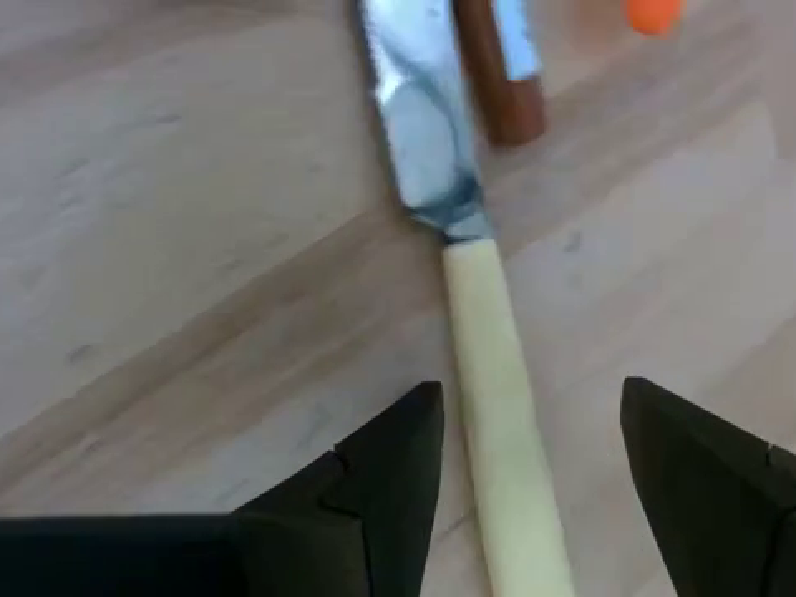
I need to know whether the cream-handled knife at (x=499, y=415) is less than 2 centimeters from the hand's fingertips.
yes
